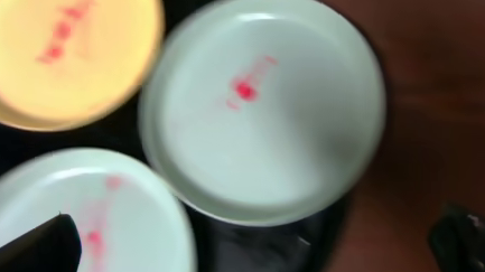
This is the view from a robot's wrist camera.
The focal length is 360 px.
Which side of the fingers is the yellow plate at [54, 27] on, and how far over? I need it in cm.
17.9 cm to the left.
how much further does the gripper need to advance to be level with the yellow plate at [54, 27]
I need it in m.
0.260 m.
